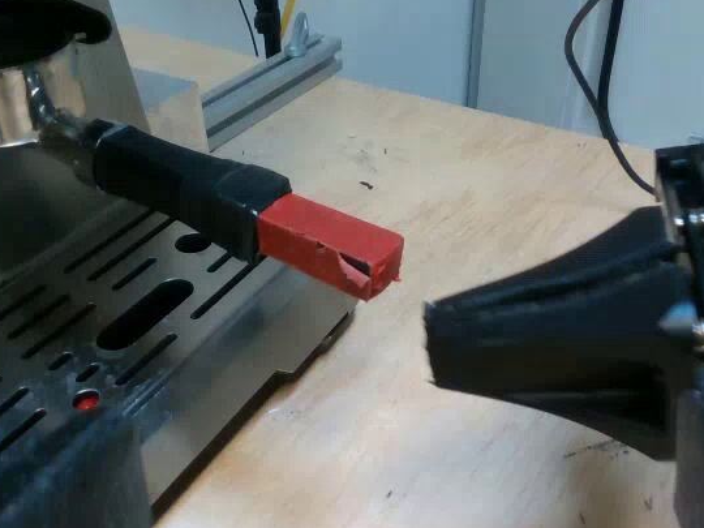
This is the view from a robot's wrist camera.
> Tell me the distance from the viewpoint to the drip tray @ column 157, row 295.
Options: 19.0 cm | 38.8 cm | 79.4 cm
38.8 cm
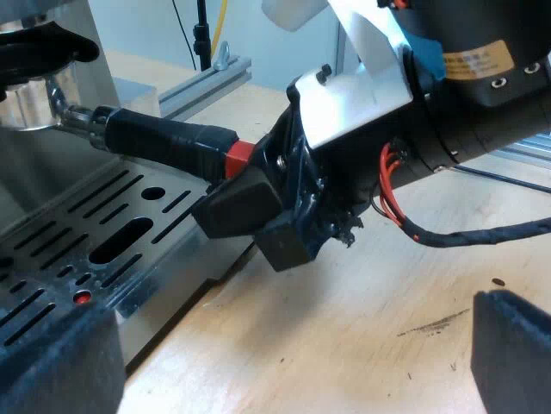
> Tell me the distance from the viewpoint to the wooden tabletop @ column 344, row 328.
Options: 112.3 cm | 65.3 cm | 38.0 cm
38.0 cm
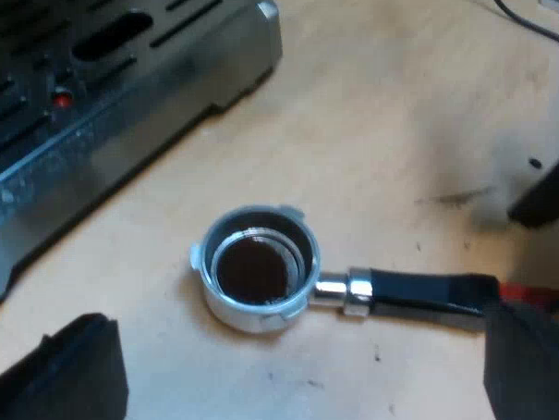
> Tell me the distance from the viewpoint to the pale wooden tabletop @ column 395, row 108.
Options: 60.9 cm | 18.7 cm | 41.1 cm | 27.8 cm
41.1 cm
